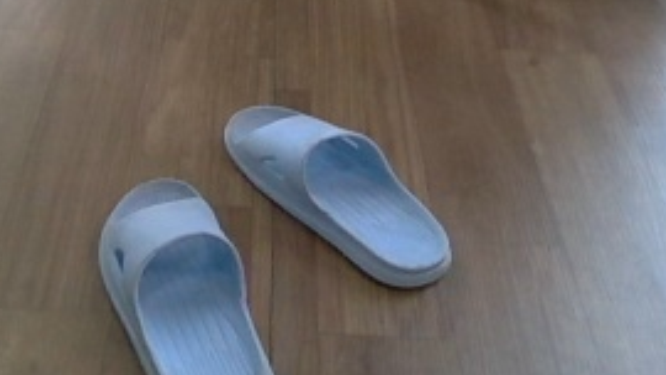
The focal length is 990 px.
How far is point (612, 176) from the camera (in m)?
0.893
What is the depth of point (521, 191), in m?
0.876
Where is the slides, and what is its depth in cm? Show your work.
Position in the image: (188, 302)
Endpoints: (130, 338), (244, 285)
Size in the image = sqrt((244 - 130)^2 + (338 - 285)^2) = 126 px
Real size: about 9.2 cm
Distance = focal length * real size / size in the image = 990 * 9.2 / 126 = 72.3 cm
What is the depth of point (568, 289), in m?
0.781
